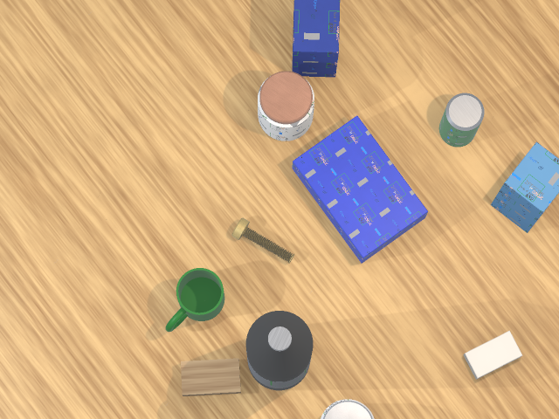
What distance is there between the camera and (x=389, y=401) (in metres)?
3.210

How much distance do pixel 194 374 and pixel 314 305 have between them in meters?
0.197

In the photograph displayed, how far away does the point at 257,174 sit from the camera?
325.8 cm

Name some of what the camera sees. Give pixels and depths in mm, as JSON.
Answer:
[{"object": "jar", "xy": [286, 106], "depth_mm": 3140}, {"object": "can", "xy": [461, 120], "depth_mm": 3135}]

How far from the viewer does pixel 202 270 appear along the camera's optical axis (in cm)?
315.0

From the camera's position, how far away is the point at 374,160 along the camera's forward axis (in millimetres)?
3196

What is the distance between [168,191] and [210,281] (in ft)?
0.468

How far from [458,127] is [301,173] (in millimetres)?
231

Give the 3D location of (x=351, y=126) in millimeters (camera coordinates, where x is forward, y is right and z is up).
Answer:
(3203, 101, 117)

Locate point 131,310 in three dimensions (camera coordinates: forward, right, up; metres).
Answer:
(3.228, -0.209, -0.142)

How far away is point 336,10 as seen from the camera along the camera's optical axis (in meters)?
3.128

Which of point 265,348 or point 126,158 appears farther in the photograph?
point 126,158

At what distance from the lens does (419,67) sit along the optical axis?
129.23 inches

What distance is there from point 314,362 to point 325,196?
23.6cm

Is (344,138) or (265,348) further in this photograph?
(344,138)

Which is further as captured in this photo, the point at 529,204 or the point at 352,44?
the point at 352,44

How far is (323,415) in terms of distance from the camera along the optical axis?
3.126 metres

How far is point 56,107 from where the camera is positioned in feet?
10.733
